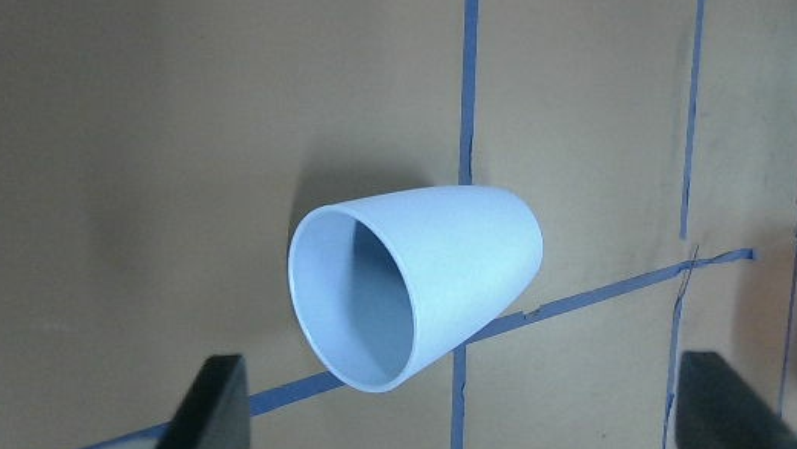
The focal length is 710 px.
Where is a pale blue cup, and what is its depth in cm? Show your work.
Pixel: (357, 296)
Opposite edges: (305, 332), (513, 193)
Size in pixels = √((513 - 305)² + (332 - 193)²) = 250 px
Actual size ≈ 11.3 cm
Depth = focal length × actual size / size in pixels = 710 × 11.3 / 250 = 32.1 cm
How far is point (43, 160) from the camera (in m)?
0.243
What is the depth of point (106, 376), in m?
0.264
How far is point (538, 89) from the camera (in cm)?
42.1
